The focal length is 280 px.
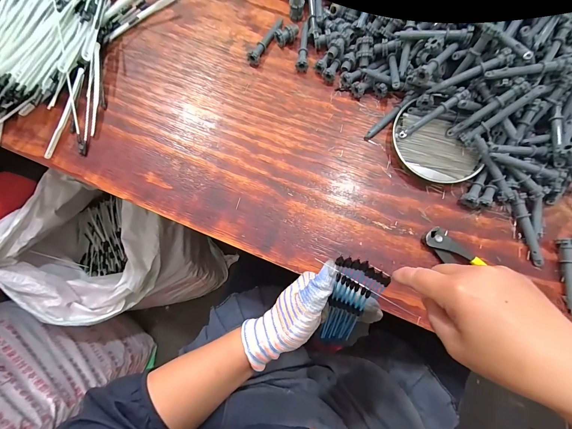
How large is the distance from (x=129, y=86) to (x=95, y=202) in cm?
56.3

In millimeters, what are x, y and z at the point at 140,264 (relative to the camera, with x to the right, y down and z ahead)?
(-331, 112, 634)

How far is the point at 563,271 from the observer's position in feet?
1.192

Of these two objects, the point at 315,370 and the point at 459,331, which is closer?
the point at 459,331

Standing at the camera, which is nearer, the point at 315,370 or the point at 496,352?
the point at 496,352

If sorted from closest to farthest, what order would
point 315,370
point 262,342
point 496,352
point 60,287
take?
point 496,352 < point 262,342 < point 315,370 < point 60,287

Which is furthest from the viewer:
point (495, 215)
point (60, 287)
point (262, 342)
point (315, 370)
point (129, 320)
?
point (129, 320)

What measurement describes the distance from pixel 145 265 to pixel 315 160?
47.3 centimetres

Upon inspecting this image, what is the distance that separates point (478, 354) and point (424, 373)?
0.303 metres

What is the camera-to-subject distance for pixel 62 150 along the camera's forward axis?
40.5 centimetres

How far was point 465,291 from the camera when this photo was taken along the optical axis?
0.193 meters

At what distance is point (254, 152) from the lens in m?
0.405

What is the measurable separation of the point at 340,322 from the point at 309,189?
219mm

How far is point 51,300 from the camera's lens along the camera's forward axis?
605 mm

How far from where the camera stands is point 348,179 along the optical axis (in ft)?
1.314

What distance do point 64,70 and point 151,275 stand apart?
17.95 inches

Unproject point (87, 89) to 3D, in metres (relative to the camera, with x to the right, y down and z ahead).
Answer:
(-0.294, -0.185, 0.413)

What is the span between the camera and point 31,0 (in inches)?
15.76

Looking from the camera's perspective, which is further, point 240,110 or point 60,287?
point 60,287

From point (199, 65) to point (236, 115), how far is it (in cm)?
11.0

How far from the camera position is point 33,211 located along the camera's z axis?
59.5 centimetres

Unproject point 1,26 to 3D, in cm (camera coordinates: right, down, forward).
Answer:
(-39.5, -26.2, 38.8)

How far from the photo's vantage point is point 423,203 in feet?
1.282
